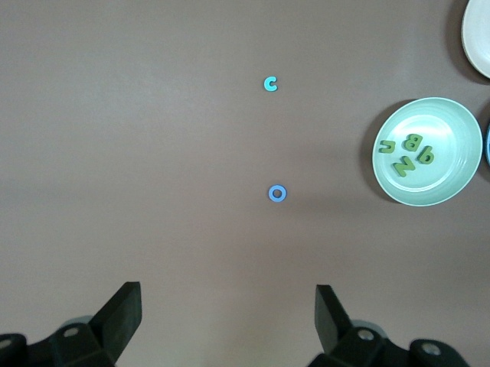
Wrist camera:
The distance from the camera to the blue plus at <271, 79> is 52.9 centimetres.
The side-to-side move that centers the gripper on the blue plus at <271, 79> is 5.2 centimetres to the right.
